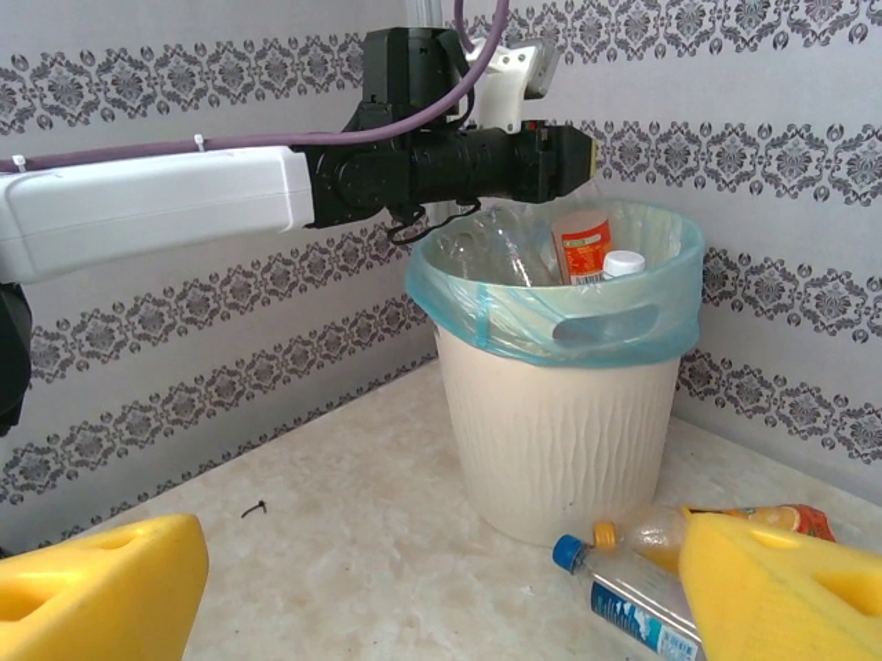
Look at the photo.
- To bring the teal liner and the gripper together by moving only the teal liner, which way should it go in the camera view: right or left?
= left
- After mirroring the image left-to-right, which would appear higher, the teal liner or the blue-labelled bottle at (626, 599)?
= the teal liner
